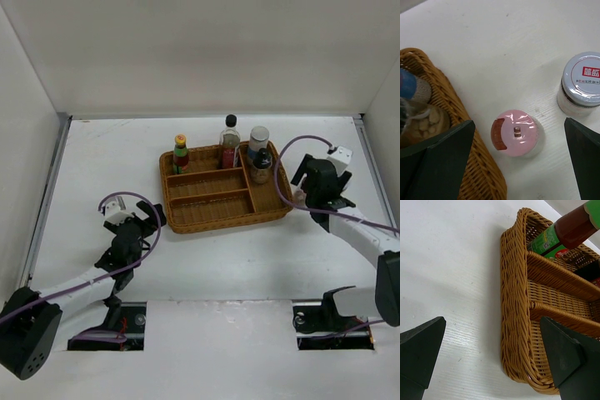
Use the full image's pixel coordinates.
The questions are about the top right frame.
Give the horizontal offset in the image from the fingertips to the grey-lidded jar at (591,79). In inches, please.
3.1 in right or so.

What's the straight-line gap from fingertip to the pink-capped jar at (515,133) in inches?
0.7 in.

How deep is the grey-lidded jar at (591,79) relative to the fingertips, in the gripper's pointing direction in inches?
Still 2.0 in.

